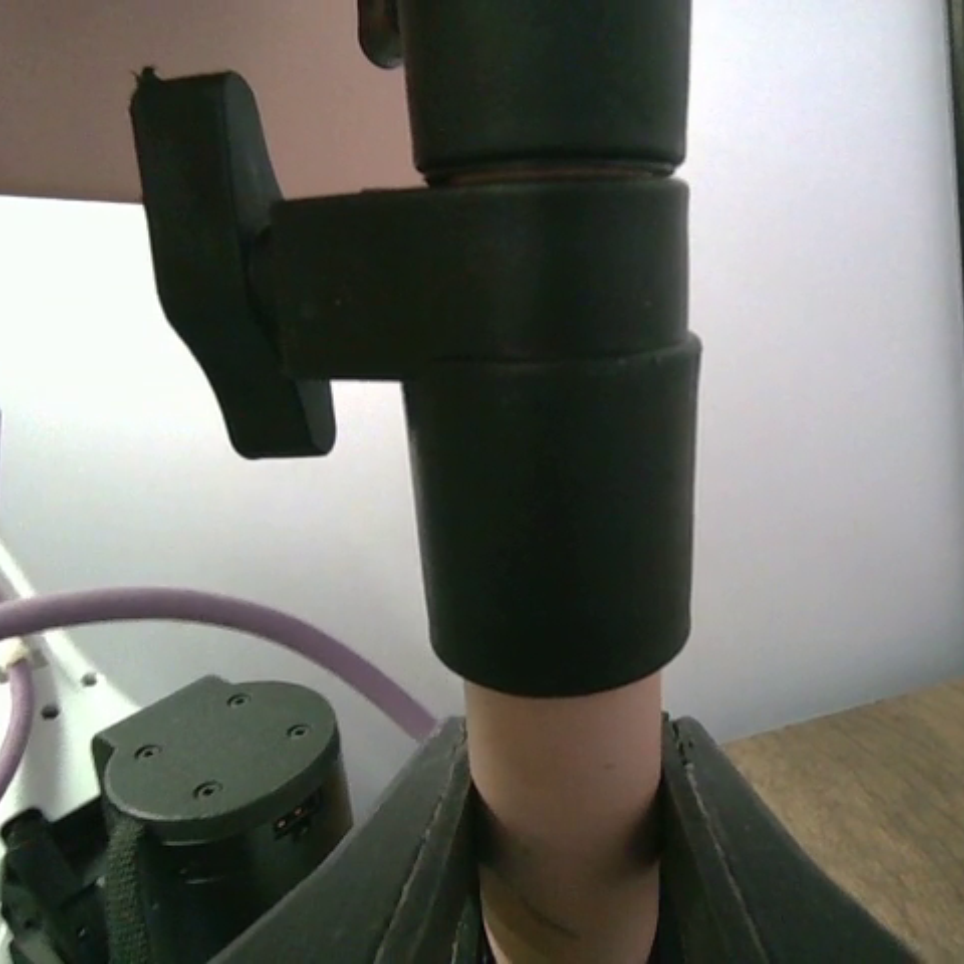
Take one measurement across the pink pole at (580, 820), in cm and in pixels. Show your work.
Physical span ≈ 1.7 cm
Opposite edges: (488, 824), (654, 818)
Span in pixels = √((654 - 488)² + (824 - 818)²) = 166 px
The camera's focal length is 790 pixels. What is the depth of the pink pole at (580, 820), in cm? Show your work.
Depth = focal length × physical span / span in pixels = 790 × 1.7 / 166 = 8.1 cm
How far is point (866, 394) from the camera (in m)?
0.756
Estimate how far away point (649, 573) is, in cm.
7.1
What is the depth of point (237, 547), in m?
0.674
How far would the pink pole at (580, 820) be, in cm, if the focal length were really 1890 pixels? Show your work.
Depth = focal length × physical span / span in pixels = 1890 × 1.7 / 166 = 19.4 cm
